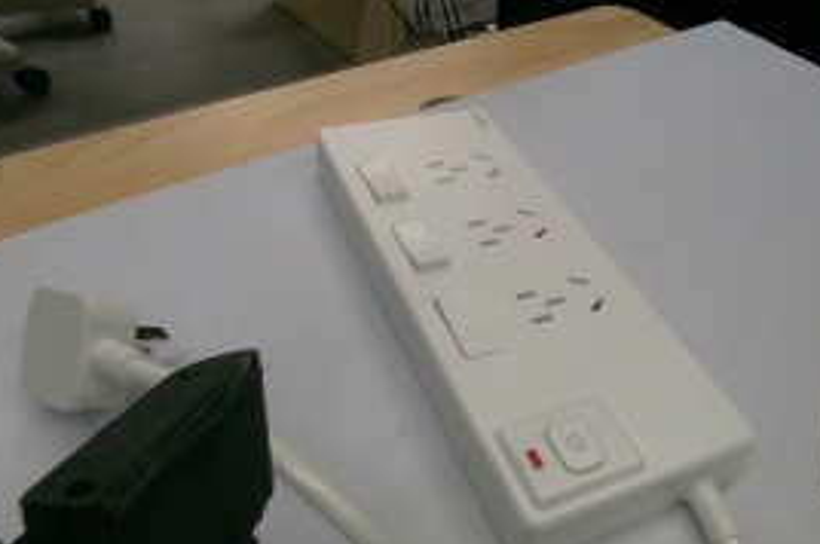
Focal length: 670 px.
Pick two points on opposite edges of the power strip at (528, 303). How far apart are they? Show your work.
Physical span ~ 8.8 cm
Opposite edges: (410, 363), (610, 263)
Span in pixels = sqrt((610 - 410)**2 + (363 - 263)**2) = 224 px
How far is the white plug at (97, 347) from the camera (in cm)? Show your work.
Physical span ~ 3.3 cm
Opposite edges: (85, 408), (107, 300)
Span in pixels = sqrt((107 - 85)**2 + (408 - 300)**2) = 110 px
Distance = focal length * physical span / span in pixels = 670 * 3.3 / 110 = 20.1 cm
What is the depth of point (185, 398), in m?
0.078
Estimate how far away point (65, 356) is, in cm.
19.8
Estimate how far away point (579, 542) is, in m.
0.202
